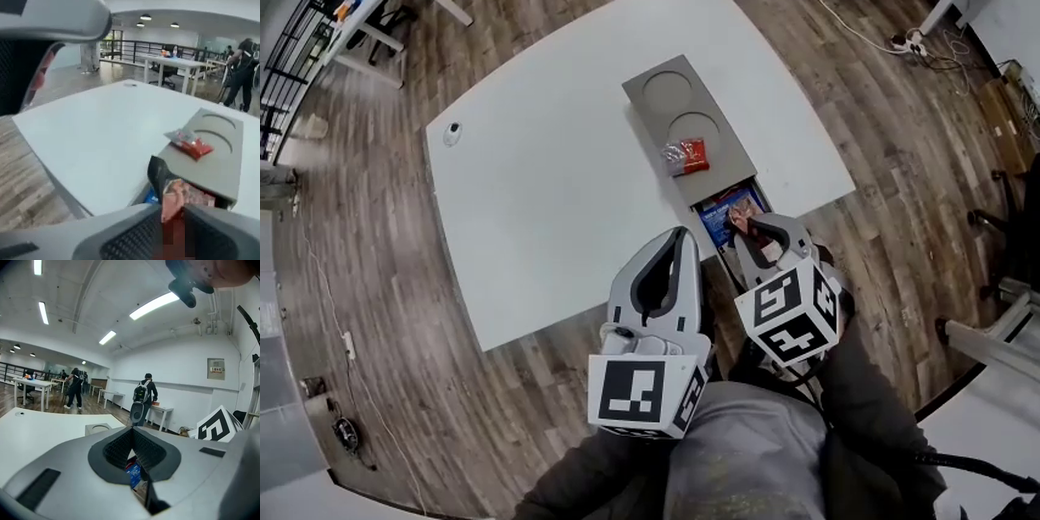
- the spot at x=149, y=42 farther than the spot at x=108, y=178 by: 188.2 in
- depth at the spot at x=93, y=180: 9.6 in
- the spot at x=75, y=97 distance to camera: 22.5 in
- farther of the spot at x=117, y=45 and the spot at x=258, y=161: the spot at x=117, y=45
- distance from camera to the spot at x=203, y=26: 160.7 in
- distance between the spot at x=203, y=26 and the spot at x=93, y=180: 234.1 in
